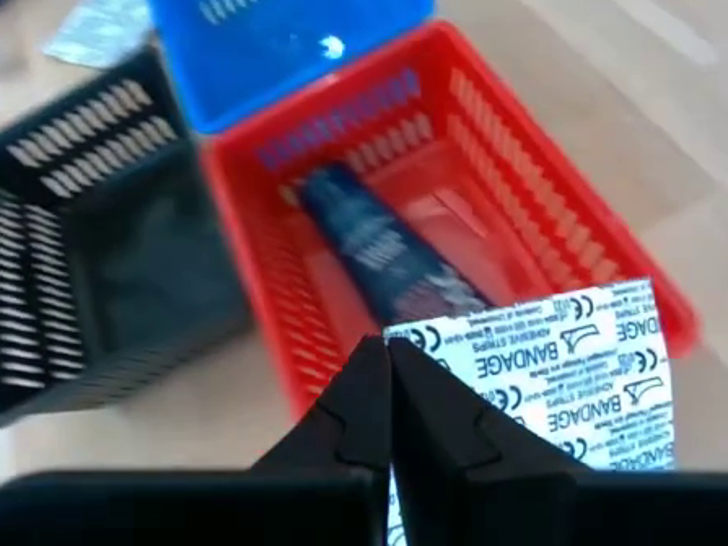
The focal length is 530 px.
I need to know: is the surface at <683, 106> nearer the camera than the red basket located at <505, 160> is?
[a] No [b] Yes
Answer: a
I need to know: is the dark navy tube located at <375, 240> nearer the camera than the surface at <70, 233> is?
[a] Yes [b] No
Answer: a
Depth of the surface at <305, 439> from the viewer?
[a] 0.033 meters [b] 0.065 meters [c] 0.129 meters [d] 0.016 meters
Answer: b
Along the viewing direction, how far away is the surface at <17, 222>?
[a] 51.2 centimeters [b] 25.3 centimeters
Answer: b
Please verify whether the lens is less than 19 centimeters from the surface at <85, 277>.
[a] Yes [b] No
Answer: b
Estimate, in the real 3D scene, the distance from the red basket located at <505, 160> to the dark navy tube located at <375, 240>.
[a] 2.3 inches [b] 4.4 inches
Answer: a
